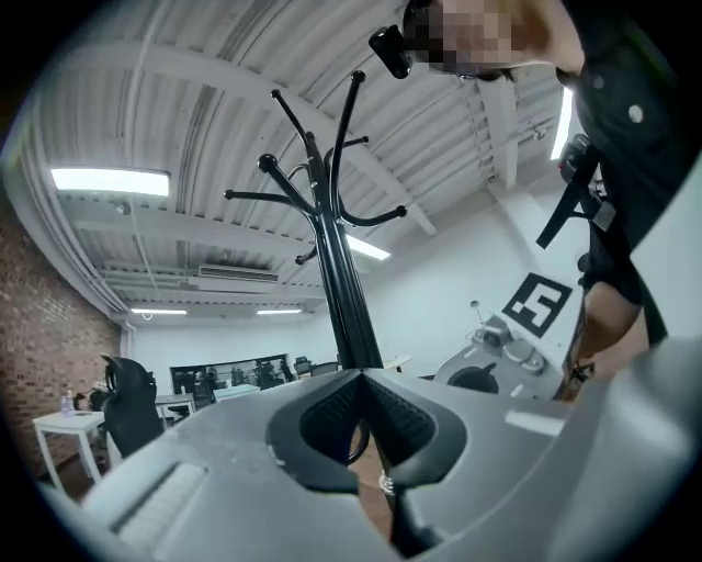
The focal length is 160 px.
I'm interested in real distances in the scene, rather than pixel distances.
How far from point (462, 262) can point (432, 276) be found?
1.984 ft

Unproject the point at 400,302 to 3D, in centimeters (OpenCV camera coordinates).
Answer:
(92.6, 33.7, 346.8)

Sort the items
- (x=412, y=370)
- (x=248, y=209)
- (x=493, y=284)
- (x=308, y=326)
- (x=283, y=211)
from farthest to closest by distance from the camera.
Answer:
(x=308, y=326) > (x=412, y=370) > (x=493, y=284) > (x=283, y=211) > (x=248, y=209)

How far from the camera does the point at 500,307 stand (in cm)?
223.9

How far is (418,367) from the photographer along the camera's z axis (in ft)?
10.350

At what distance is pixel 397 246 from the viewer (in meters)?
3.523

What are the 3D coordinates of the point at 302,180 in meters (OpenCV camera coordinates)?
(-0.651, -1.247, 1.687)

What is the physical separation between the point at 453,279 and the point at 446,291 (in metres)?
0.254

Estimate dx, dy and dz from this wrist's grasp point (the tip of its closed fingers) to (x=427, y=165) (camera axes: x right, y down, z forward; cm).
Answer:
(92.6, -169.1, 172.0)

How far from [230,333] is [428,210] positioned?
5.624 meters

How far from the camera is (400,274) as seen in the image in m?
3.482

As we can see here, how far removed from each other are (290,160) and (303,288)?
3.502 metres

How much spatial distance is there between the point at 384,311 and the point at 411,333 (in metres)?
0.790

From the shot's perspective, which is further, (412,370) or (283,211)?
(412,370)

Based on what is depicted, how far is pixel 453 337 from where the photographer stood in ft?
9.012

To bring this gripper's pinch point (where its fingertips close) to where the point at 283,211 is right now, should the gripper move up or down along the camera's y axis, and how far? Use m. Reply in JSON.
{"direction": "up", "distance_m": 1.080}

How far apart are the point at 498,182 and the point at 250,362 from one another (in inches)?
281.37

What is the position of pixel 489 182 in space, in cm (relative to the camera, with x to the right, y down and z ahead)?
(233.4, -184.4, 216.7)

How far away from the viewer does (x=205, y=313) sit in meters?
3.415

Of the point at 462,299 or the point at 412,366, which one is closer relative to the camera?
the point at 462,299

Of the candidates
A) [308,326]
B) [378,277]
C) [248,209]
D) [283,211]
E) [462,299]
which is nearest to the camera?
[248,209]

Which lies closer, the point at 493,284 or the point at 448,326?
the point at 493,284

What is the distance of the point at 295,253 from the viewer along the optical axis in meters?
2.597

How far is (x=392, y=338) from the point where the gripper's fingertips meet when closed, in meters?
3.715

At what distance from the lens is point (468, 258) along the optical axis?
2.595 meters

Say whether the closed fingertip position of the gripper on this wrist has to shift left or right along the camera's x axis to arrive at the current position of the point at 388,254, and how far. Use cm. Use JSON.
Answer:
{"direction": "right", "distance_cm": 51.0}

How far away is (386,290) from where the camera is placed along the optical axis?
3.705 meters
